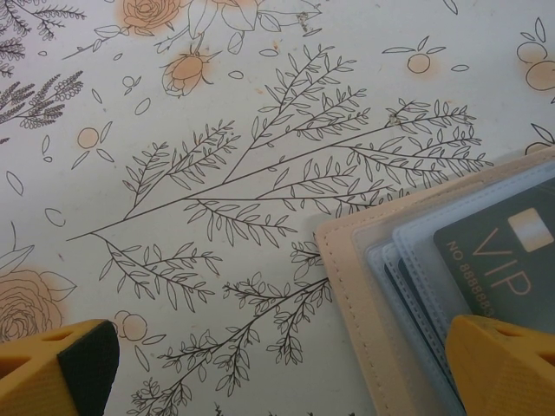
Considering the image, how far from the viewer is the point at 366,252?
0.115m

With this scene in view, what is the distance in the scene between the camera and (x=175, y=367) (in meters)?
0.116

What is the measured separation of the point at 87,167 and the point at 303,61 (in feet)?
0.314

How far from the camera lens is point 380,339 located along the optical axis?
10.8 centimetres

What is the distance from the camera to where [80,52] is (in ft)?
0.483

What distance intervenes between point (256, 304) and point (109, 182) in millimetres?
74

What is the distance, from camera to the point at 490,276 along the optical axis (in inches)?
3.81

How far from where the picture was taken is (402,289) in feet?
0.341

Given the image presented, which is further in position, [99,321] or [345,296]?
[345,296]

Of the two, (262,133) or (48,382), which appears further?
(262,133)

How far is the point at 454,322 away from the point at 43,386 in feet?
0.315

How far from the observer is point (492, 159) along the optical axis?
0.117 m

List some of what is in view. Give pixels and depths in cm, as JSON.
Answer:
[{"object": "card holder", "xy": [360, 277], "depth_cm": 11.4}, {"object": "credit card", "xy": [506, 260], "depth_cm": 9.7}]

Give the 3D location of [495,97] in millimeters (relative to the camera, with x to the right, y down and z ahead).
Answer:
(79, -40, 121)

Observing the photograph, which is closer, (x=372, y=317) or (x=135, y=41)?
(x=372, y=317)

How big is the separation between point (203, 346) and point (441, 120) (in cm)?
11.6

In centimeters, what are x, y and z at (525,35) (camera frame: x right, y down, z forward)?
(9.2, -6.3, 12.4)

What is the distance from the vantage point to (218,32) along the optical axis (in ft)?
0.461
